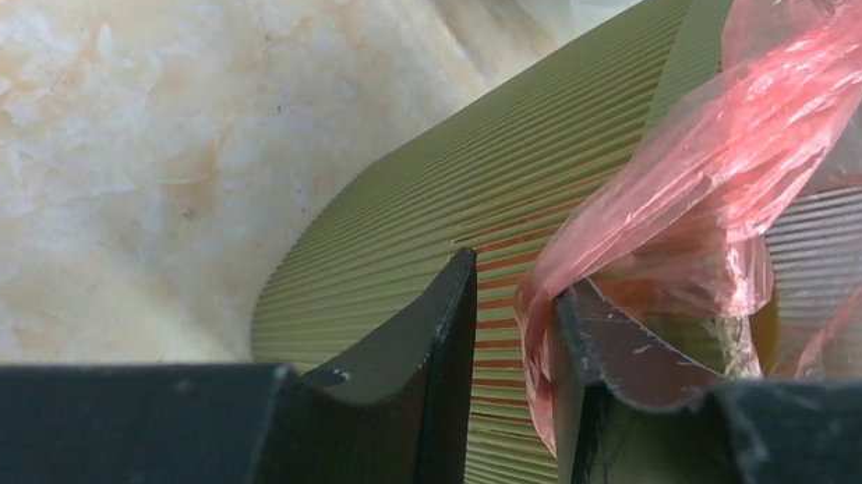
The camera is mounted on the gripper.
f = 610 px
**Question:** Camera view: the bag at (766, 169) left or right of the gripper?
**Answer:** I'm going with right.

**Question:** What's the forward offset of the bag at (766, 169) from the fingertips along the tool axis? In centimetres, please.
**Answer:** Approx. 1.0 centimetres.

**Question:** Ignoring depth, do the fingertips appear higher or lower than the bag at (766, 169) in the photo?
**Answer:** The fingertips are lower in the photo.

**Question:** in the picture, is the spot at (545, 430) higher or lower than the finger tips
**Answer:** In the picture, the spot at (545, 430) appears lower than the finger tips.

